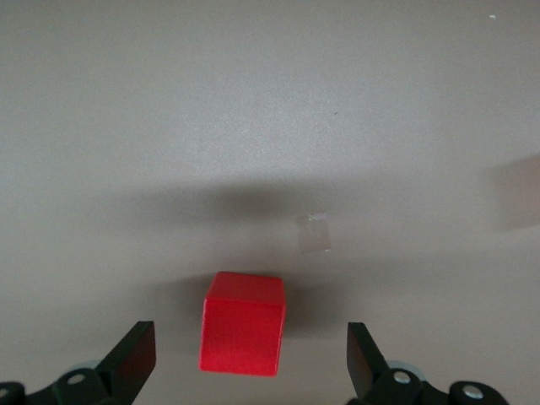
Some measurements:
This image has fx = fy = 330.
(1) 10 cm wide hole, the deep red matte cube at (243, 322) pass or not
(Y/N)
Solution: Y
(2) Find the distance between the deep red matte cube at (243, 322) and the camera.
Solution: 19.7 cm
